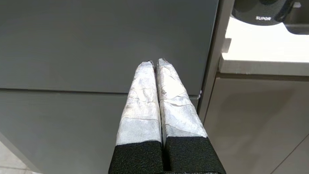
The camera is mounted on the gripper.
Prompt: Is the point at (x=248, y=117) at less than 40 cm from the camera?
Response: No

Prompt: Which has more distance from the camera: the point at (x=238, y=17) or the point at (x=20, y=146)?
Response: The point at (x=20, y=146)

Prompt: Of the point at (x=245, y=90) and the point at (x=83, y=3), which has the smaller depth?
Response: The point at (x=83, y=3)

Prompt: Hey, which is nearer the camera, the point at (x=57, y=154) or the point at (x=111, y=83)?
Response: The point at (x=111, y=83)

